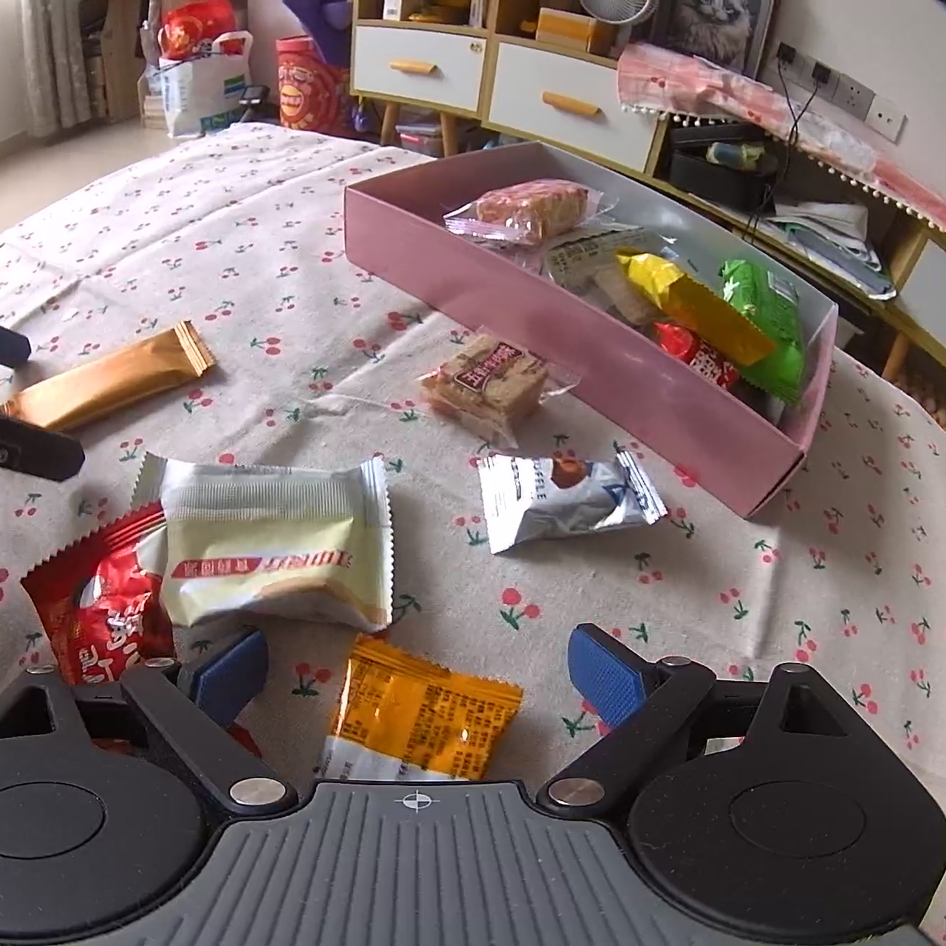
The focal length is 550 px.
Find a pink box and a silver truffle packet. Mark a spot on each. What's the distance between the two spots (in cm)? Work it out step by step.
Pink box: at (742, 458), depth ≈ 19.0 cm
Silver truffle packet: at (532, 497), depth ≈ 18.3 cm
Difference in the image plane ≈ 9.2 cm
Depth difference = 19.0 - 18.3 = 0.7 cm
Straight-line distance = √(difference in the image plane² + depth difference²) = √(9.2² + 0.7²) = 9.2 cm
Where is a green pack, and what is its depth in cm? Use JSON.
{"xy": [766, 300], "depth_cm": 23.7}
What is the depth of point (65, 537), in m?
0.166
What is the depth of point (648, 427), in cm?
21.7
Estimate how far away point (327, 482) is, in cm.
17.4
